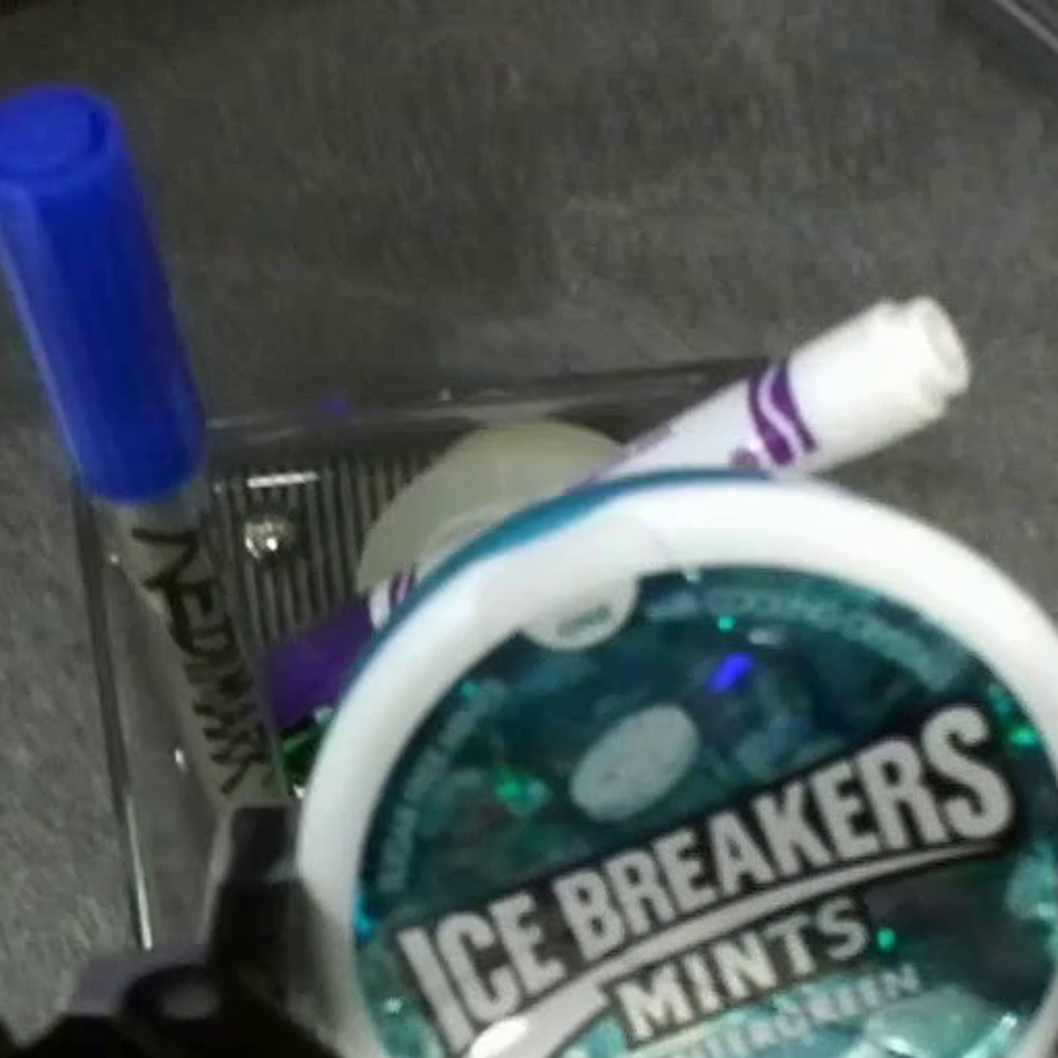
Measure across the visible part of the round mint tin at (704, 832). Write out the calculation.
Real size ≈ 7.6 cm
Edge pixels: (381, 639), (1054, 1041)
Size in the image = √((1054 − 381)² + (1041 − 639)²) = 784 px
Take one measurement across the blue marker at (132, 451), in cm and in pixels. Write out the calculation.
Real size ≈ 1.5 cm
Edge pixels: (76, 472), (204, 426)
Size in the image = √((204 − 76)² + (472 − 426)²) = 136 px
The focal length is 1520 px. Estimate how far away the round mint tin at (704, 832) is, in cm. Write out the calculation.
Depth = focal length × real size ÷ size in the image = 1520 × 7.6 ÷ 784 = 14.7 cm
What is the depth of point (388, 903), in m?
0.143
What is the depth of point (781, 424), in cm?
18.7
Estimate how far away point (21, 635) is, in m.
0.277
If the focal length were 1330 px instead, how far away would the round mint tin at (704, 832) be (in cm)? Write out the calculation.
Depth = focal length × real size ÷ size in the image = 1330 × 7.6 ÷ 784 = 12.9 cm
